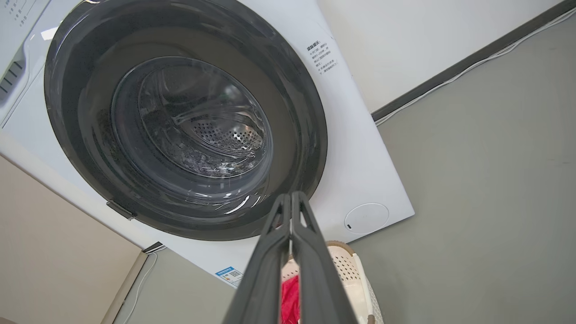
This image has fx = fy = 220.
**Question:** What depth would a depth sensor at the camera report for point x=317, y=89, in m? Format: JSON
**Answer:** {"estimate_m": 0.366}

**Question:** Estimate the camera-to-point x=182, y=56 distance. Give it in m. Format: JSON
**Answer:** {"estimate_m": 0.310}

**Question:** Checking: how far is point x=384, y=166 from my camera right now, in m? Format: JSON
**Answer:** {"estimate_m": 0.466}

